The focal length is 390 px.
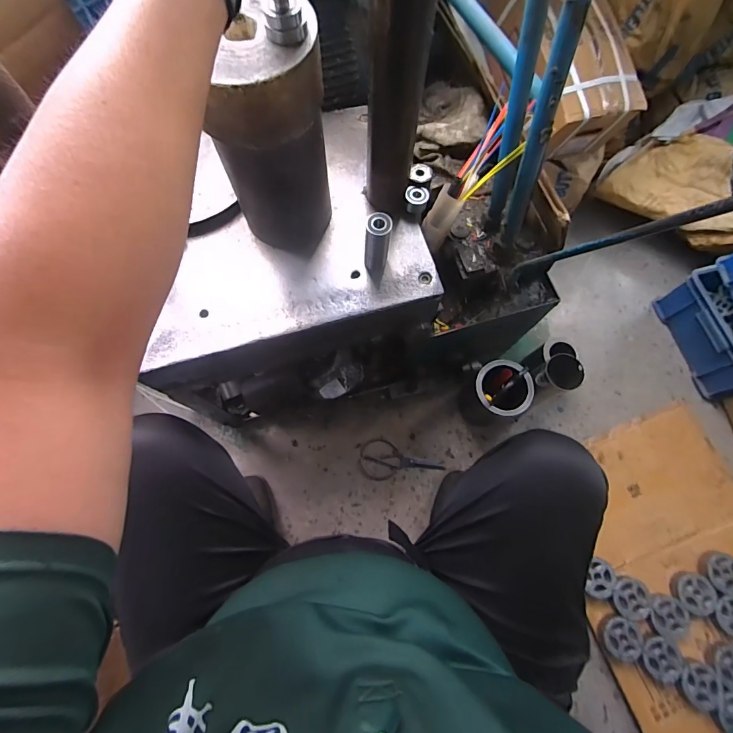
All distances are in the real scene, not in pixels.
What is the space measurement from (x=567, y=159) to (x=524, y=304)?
47.1cm

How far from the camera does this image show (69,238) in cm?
18.6

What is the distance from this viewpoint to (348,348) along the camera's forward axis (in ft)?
2.870

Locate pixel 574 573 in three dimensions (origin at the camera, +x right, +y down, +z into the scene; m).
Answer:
(0.247, 0.245, 0.465)

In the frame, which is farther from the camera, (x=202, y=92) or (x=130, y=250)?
(x=202, y=92)

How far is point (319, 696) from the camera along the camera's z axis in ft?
0.831

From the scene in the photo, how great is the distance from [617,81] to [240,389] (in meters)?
1.072

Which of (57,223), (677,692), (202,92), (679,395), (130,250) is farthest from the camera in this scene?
(679,395)

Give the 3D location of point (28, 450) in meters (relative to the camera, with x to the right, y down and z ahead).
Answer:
(-0.154, 0.038, 0.178)

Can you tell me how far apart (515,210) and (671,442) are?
2.511ft

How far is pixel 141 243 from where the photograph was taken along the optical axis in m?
0.211

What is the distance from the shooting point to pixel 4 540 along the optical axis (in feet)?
0.543

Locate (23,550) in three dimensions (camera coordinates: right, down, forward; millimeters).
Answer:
(-147, 79, 168)

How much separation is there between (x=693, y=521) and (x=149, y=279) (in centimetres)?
118.6

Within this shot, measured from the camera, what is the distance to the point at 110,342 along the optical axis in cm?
21.1

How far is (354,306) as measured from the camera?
570 millimetres

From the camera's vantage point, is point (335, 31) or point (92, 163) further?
point (335, 31)

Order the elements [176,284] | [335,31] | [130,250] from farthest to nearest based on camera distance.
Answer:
[335,31] → [176,284] → [130,250]

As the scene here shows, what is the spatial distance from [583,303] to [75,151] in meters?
1.157

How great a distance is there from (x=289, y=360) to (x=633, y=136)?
1197 millimetres

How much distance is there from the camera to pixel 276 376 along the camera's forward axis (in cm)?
88.4

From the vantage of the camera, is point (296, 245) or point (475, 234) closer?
point (296, 245)

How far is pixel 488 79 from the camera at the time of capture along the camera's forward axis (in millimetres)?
750
